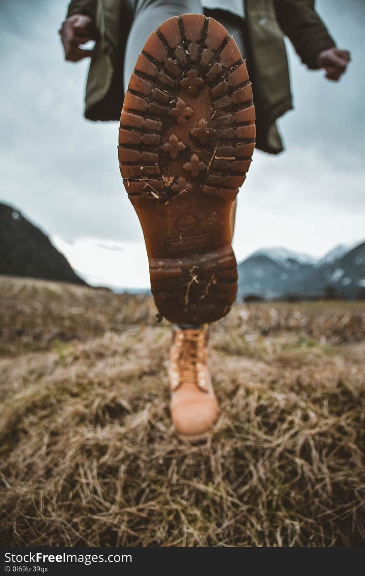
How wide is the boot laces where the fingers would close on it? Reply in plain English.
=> A gripper closing on the boot laces needs an opening of about 0.065 meters.
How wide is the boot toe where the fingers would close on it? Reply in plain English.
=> A gripper closing on the boot toe needs an opening of about 0.101 meters.
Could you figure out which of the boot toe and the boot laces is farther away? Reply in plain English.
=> Between the boot laces and the boot toe, the one that lies farther from the camera is the boot laces.
